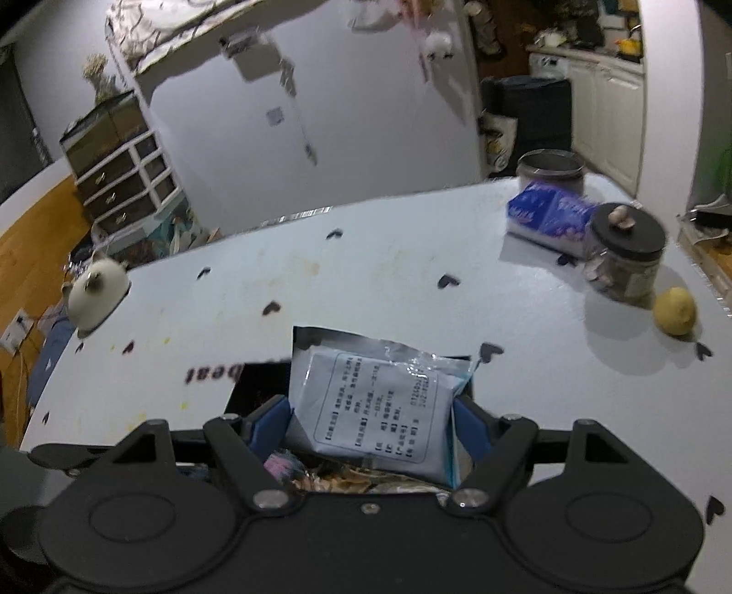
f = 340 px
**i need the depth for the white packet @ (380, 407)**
Approx. 13 centimeters.

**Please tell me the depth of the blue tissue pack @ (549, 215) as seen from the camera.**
Approx. 37 centimeters.

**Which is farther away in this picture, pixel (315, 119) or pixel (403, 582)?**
Pixel (315, 119).

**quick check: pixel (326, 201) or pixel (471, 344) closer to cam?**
Pixel (471, 344).

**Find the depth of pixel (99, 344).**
Approx. 51 centimeters.

